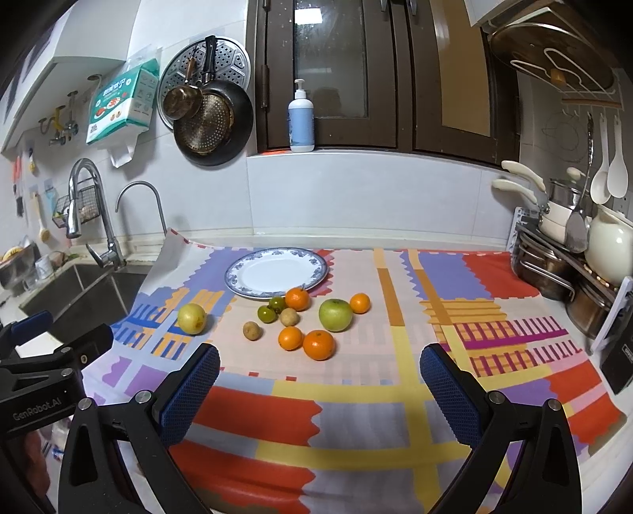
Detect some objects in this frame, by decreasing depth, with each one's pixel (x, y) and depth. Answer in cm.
- blue and white plate: [268, 273], 51.7 cm
- black frying pan: [221, 127], 45.0 cm
- small green fruit: [277, 304], 39.1 cm
- orange tangerine: [360, 303], 38.6 cm
- small green fruit: [265, 314], 36.9 cm
- green apple: [335, 315], 33.9 cm
- green apple: [192, 317], 33.1 cm
- orange tangerine: [290, 338], 31.8 cm
- orange tangerine: [318, 344], 29.9 cm

